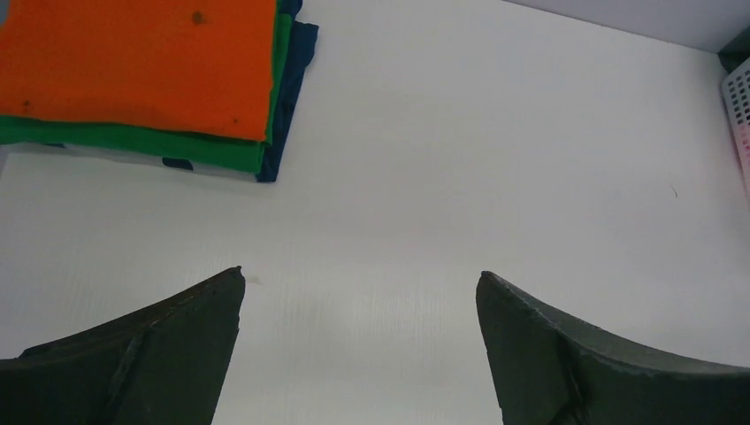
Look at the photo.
Q: Is 30 cm more than the distance from the fingertips to the dark blue cloth at pixel (303,37)? True or false?
A: false
Q: What's the distance from the claw tips to the orange t-shirt at pixel (157,64)?
A: 28.9 cm
